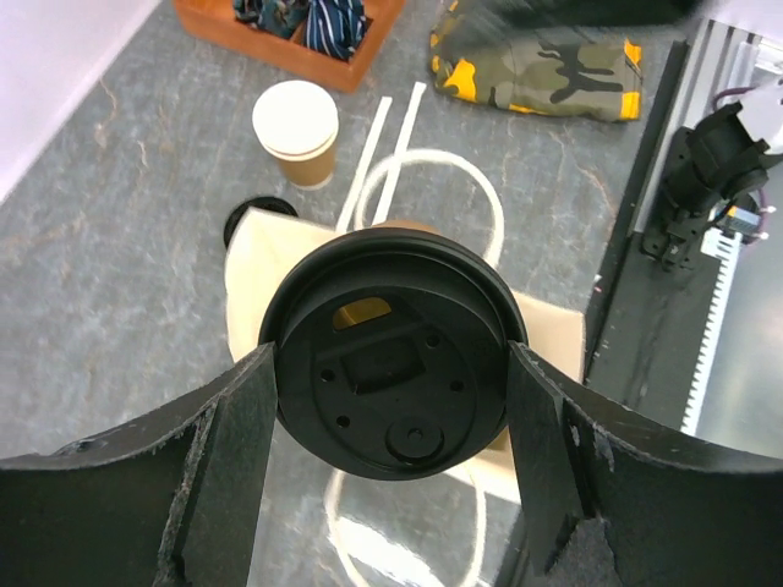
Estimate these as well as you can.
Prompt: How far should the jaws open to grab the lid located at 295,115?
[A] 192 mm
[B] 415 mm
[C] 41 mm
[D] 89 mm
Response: [D]

